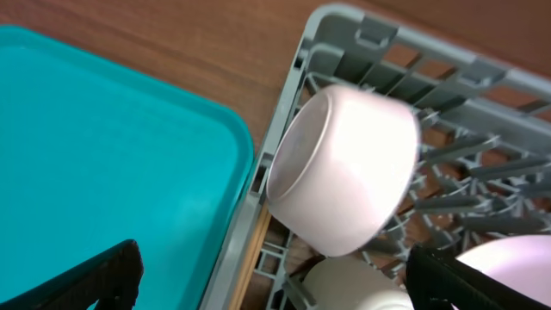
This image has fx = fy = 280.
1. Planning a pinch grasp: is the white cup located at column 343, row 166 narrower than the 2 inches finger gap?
No
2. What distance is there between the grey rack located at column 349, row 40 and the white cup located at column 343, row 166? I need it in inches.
5.6 inches
